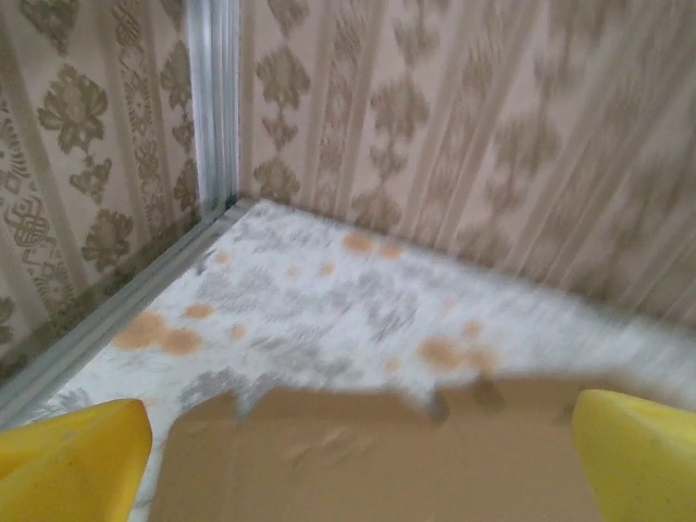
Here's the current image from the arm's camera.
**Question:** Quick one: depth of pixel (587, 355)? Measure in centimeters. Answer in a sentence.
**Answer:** The estimated depth of pixel (587, 355) from the camera is 45.2 cm.

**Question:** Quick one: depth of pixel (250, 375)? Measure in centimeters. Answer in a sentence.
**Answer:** The estimated depth of pixel (250, 375) from the camera is 36.0 cm.

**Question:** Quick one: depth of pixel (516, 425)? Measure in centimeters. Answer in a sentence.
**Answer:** The estimated depth of pixel (516, 425) from the camera is 36.7 cm.

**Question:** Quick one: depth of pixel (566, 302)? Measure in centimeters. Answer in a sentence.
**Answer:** The estimated depth of pixel (566, 302) from the camera is 51.6 cm.

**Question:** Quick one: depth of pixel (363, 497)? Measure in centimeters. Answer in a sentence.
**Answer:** The estimated depth of pixel (363, 497) from the camera is 30.0 cm.

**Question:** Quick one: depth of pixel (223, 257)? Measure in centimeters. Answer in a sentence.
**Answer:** The estimated depth of pixel (223, 257) from the camera is 46.7 cm.

